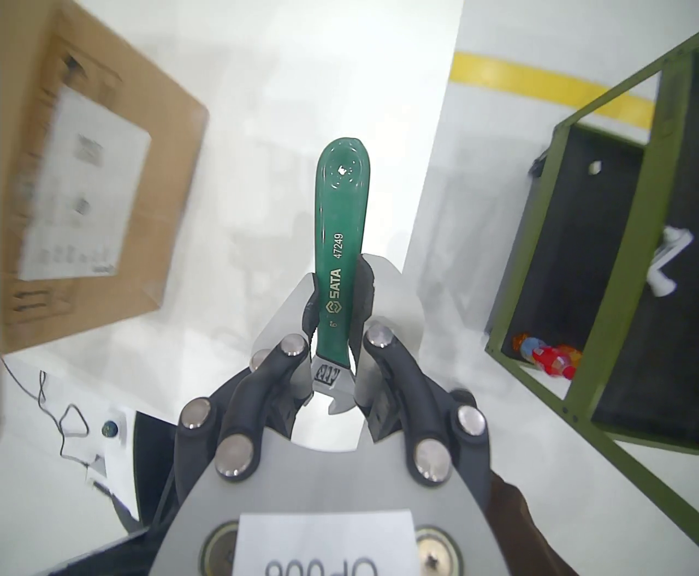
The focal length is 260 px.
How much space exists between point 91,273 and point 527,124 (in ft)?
3.519

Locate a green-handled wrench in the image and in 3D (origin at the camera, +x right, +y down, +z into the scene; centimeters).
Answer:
(339, 219), at (0.0, -2.6, 11.4)

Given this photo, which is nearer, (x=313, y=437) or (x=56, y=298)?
(x=56, y=298)

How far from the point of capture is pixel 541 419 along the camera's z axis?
0.868 meters

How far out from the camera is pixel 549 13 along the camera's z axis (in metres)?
0.705

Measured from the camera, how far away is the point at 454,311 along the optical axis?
85.9 cm

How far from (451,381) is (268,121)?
0.932 m

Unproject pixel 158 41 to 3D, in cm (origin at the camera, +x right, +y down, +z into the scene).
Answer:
(-19.9, -26.5, 26.8)

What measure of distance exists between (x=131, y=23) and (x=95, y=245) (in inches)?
10.97

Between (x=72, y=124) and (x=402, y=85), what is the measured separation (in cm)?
26.4

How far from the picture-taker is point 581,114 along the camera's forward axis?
565 mm

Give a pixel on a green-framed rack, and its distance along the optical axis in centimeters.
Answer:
(601, 273), 68.6 centimeters

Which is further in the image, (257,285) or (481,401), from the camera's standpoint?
(481,401)

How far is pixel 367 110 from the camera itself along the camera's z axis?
24.9 cm

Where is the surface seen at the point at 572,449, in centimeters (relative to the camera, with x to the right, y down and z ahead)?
(85.6, 62.5, 86.4)

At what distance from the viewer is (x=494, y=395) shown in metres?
0.879

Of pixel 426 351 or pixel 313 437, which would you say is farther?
pixel 426 351

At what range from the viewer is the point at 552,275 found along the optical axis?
0.701 meters

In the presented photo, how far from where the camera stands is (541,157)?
27.99 inches
